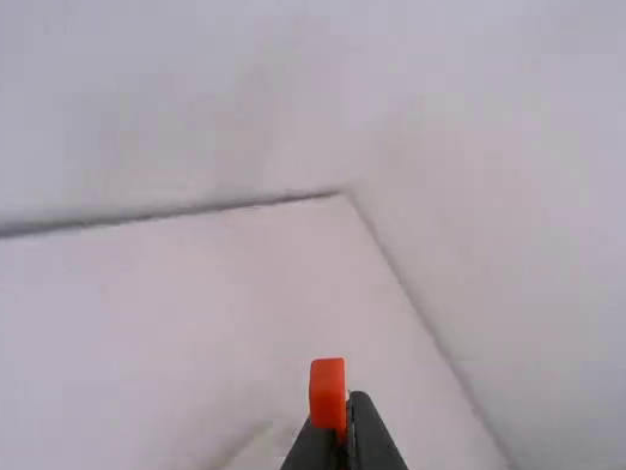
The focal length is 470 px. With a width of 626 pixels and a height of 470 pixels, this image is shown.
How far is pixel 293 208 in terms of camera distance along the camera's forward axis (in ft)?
2.73

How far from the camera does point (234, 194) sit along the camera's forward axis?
69.0 cm

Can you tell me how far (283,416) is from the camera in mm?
549

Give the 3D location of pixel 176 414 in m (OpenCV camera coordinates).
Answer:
(-0.131, 0.172, 0.450)

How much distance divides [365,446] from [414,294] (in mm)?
939

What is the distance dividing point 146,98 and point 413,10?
0.30m

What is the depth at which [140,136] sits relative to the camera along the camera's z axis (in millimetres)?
439

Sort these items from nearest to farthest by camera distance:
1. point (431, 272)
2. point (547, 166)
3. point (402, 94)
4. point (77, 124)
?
point (77, 124), point (402, 94), point (547, 166), point (431, 272)

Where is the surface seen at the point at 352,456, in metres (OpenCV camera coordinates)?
(0.006, 0.033, 0.068)

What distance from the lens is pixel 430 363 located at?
90.6 centimetres

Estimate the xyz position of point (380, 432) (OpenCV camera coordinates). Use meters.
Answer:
(0.011, 0.032, 0.074)

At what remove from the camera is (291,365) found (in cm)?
61.0

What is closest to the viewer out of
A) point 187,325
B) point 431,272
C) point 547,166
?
point 187,325

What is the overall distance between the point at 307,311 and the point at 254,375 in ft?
0.55

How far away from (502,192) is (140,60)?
70.6 centimetres

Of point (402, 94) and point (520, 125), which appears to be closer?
point (402, 94)

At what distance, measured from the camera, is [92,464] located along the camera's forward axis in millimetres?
373

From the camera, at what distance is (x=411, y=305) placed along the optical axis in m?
0.98

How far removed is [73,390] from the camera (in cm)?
39.4

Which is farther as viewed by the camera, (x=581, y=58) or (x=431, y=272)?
(x=431, y=272)

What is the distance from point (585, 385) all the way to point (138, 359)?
2.595ft

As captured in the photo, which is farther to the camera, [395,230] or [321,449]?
[395,230]

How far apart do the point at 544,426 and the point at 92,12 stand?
38.23 inches
